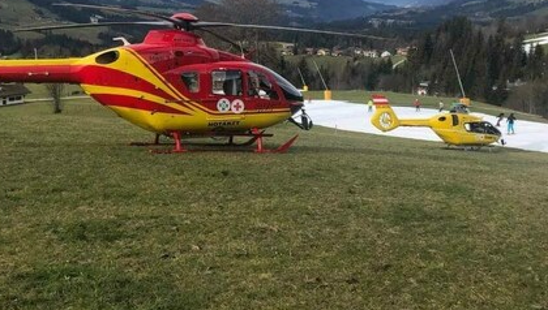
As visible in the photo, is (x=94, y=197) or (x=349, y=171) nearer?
(x=94, y=197)

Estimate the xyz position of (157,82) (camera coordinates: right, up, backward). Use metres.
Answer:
(-2.68, 1.66, -13.43)

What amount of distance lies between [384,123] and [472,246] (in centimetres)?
1911

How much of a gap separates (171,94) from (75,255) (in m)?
7.17

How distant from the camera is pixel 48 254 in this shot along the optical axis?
6845 millimetres

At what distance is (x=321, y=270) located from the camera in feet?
23.4

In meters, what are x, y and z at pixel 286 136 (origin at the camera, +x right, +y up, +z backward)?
(0.48, 0.76, -23.89)

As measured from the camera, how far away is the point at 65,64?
13.1 meters

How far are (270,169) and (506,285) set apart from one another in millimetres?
6159

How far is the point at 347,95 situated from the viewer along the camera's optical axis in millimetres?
67517

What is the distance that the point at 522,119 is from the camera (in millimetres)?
57559

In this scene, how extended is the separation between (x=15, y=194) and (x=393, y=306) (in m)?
6.06

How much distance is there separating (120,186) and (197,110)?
420 centimetres

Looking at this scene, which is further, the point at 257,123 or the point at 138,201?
the point at 257,123

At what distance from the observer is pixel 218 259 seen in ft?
23.4

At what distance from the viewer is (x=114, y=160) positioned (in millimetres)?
12346

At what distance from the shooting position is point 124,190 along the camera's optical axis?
9.88 metres

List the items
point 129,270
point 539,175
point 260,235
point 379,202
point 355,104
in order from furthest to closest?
point 355,104 → point 539,175 → point 379,202 → point 260,235 → point 129,270

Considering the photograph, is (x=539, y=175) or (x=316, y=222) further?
(x=539, y=175)

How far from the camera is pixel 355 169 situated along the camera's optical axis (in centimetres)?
1386

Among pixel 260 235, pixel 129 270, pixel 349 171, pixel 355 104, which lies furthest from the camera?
pixel 355 104

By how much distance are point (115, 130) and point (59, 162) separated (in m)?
7.32

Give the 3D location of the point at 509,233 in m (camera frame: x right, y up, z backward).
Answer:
(3.53, -1.18, -9.30)
